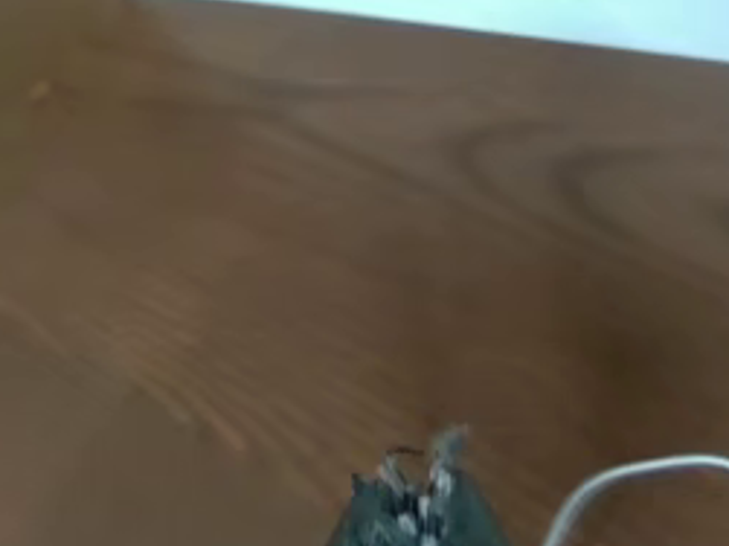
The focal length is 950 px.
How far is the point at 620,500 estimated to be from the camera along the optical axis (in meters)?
0.471

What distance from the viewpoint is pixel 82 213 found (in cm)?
82.6

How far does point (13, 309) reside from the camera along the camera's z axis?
801 millimetres

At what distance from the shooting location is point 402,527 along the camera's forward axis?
83mm

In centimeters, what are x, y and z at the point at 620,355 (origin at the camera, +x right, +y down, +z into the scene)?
(13.9, 4.5, 51.2)

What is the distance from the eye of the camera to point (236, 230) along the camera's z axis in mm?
718

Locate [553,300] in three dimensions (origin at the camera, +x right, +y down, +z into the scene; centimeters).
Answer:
(11.1, 1.6, 55.0)

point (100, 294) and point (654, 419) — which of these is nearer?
point (654, 419)

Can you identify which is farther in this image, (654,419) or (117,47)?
(117,47)

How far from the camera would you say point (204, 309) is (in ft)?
2.263

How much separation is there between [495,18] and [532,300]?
23.3 cm

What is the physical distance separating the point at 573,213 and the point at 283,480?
0.240 meters

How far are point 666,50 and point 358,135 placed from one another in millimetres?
230

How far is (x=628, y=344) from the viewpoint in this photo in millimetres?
512

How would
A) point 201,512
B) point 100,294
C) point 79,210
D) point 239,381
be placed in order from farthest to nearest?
point 79,210 > point 100,294 > point 239,381 > point 201,512

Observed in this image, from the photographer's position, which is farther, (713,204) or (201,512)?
(201,512)

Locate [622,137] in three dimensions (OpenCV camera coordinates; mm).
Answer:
(163, -85, 585)

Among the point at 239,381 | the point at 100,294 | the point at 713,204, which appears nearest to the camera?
the point at 713,204

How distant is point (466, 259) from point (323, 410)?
0.129 metres

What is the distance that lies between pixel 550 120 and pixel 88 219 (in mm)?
415

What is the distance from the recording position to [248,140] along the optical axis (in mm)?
766

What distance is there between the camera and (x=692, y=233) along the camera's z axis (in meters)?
0.527
